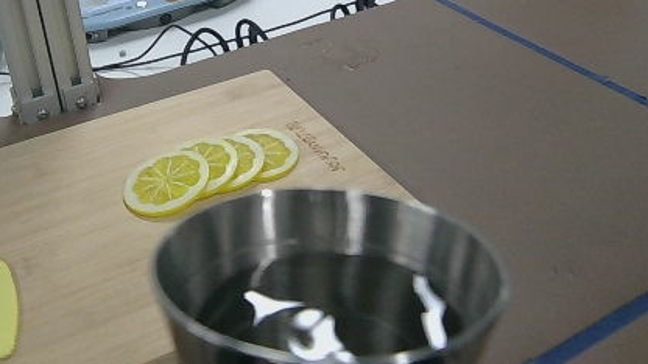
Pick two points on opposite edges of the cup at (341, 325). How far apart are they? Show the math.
Real size ~ 4.2 cm
Opposite edges: (169, 325), (493, 325)
Apparent size = 493 - 169 = 324 px
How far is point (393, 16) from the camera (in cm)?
72.4
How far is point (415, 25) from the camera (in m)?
0.70
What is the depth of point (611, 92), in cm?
58.2
